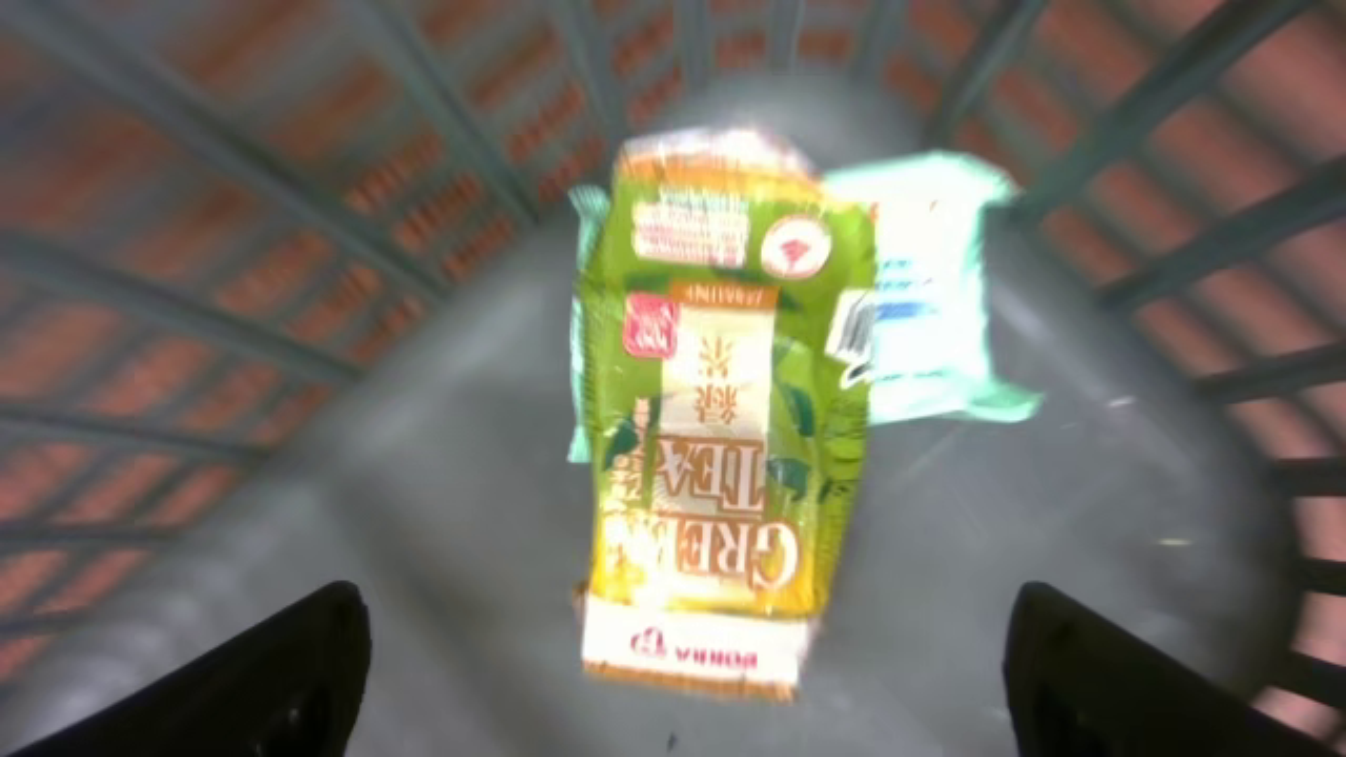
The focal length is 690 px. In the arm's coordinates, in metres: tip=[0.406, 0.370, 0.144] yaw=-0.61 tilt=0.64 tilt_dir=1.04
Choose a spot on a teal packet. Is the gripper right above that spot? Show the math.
Teal packet: at (928, 190)
Where the gripper would land: (692, 558)
Gap right in the picture ~ 0.067 m
Gap up in the picture ~ 0.104 m
Picture right, in the arm's axes = (cos(yaw), sin(yaw)) = (cos(-0.61), sin(-0.61)) = (0.820, -0.573)
Picture up, in the arm's axes = (-sin(yaw), cos(yaw)) = (0.573, 0.820)
Move = gap right * picture right + gap up * picture up = 0.067 * (0.820, -0.573) + 0.104 * (0.573, 0.820) = (0.115, 0.047) m
New position = tip + move = (0.406, 0.370) + (0.115, 0.047) = (0.521, 0.417) m
Distance to move = sqrt(0.115**2 + 0.047**2) = 0.124 m
Lined up (within 0.02 m)? 0.124 >= 0.02, so no
